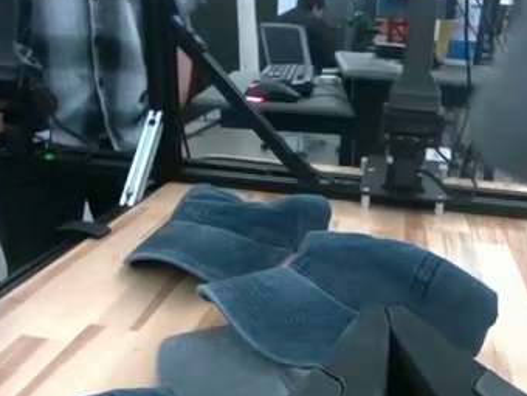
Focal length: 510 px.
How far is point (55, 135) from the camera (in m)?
0.798
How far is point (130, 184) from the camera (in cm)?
69.5
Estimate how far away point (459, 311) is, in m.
0.351
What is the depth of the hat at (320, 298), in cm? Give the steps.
Physical size ≈ 19.0 cm
Edges: (215, 305), (486, 287)
Apparent size = √((486 - 215)² + (305 - 287)²) = 272 px
Depth = focal length · physical size / apparent size = 510 · 19.0 / 272 = 35.6 cm
